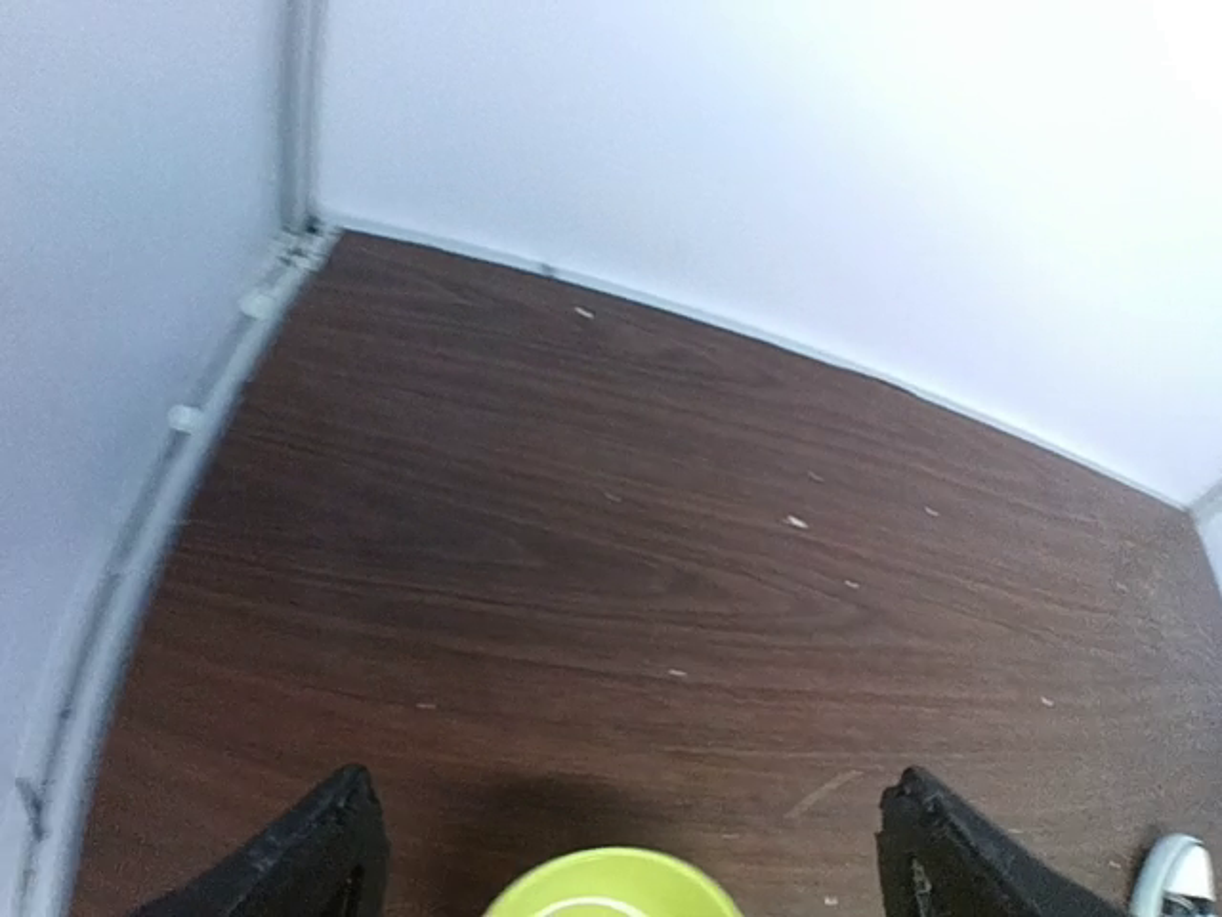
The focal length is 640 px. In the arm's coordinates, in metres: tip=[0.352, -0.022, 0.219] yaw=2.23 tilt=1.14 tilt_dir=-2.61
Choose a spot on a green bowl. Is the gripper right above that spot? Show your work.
Green bowl: at (608, 879)
Spot straight below the gripper: (522, 876)
Error right in the picture ~ 0.036 m
Error up in the picture ~ 0.002 m
Picture right, in the arm's axes = (cos(yaw), sin(yaw)) = (cos(2.23), sin(2.23)) = (-0.612, 0.790)
Picture up, in the arm's axes = (-sin(yaw), cos(yaw)) = (-0.790, -0.612)
Move = error right * picture right + error up * picture up = 0.036 * (-0.612, 0.790) + 0.002 * (-0.790, -0.612) = (-0.024, 0.027) m
New position = tip + move = (0.352, -0.022) + (-0.024, 0.027) = (0.328, 0.005) m
Distance to move = sqrt((-0.024)**2 + 0.027**2) = 0.036 m
Lined up (within 0.02 m)? 0.036 >= 0.02, so no
